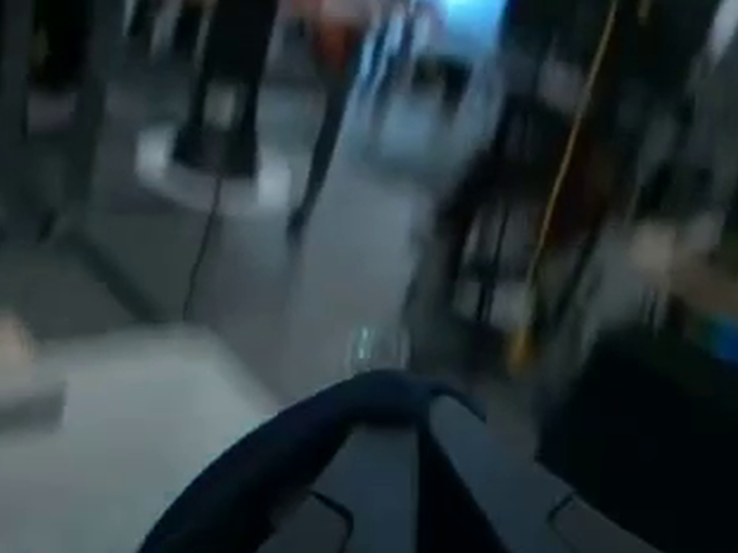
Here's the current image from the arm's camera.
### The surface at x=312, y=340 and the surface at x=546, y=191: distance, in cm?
110 cm.

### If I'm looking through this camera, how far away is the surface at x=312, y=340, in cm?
277 cm.

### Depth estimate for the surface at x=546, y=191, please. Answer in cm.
305 cm.

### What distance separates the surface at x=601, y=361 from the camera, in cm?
211 cm.

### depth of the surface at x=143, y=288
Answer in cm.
273 cm.

